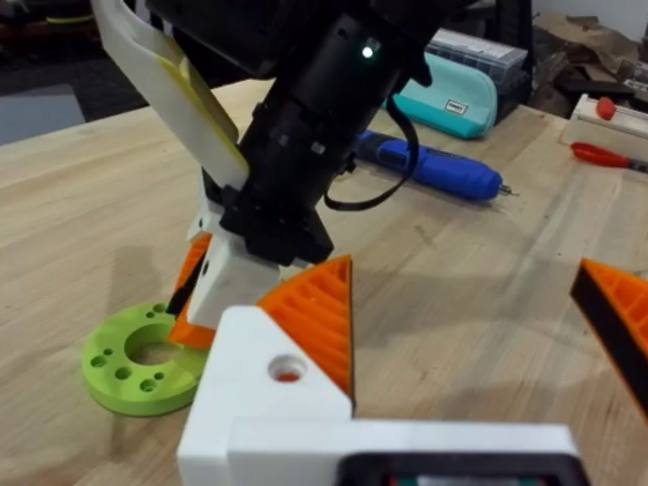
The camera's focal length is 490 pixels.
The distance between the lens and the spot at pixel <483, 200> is 0.59m.
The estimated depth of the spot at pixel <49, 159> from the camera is 0.56m.
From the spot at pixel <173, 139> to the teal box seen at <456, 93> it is 0.42m.
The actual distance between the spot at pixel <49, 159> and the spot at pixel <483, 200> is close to 0.50m.
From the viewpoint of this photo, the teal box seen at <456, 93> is 0.74m away.
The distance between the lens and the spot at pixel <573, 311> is 0.44m.
